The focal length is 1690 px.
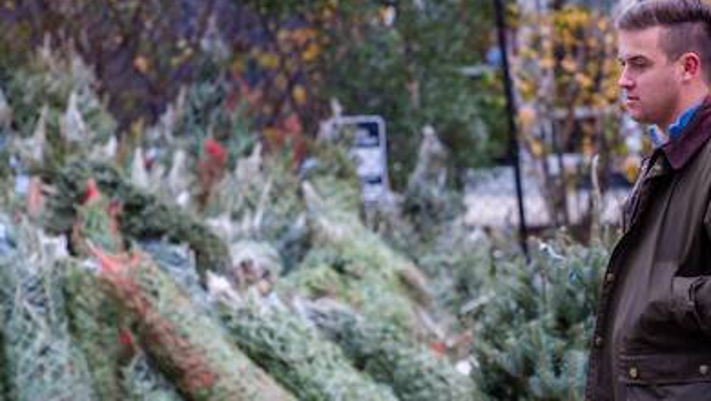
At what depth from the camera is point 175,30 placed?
1502cm

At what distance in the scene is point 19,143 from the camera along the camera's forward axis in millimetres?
9540

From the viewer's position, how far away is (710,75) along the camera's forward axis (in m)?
3.94

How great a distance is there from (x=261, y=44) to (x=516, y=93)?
2677 mm

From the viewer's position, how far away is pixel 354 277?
9.30 metres

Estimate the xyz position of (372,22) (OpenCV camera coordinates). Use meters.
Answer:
(0.15, -1.51, 14.39)

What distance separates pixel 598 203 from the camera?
512cm

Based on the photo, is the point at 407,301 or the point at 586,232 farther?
the point at 586,232

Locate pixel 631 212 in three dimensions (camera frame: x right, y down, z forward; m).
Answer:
(0.64, 0.03, 3.92)

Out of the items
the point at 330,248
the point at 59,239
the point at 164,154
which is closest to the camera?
the point at 59,239

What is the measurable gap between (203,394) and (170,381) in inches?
11.4

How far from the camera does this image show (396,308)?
8983 millimetres

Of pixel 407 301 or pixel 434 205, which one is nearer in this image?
pixel 407 301

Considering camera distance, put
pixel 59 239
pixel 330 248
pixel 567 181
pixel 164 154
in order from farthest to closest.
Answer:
1. pixel 567 181
2. pixel 164 154
3. pixel 330 248
4. pixel 59 239

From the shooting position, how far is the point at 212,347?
7.27 metres

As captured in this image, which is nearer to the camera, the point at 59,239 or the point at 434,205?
the point at 59,239

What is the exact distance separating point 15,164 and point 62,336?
7.15ft

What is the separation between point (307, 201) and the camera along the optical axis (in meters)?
10.4

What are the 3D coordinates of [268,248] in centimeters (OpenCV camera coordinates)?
(-49, 27, 953)

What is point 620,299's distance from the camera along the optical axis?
388cm

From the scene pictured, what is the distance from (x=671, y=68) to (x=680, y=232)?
1.30 feet

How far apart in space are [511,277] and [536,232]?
8.41 m

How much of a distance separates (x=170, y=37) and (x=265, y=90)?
94cm
